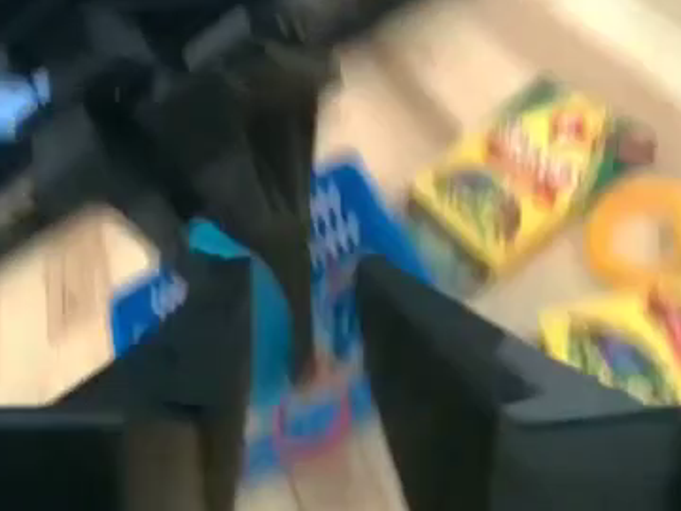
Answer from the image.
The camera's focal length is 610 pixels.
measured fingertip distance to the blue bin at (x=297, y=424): 18.4 cm
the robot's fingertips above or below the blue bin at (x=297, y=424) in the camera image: above
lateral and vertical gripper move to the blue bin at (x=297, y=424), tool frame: 0.9 cm to the right / 14.0 cm down
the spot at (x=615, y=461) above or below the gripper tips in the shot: below
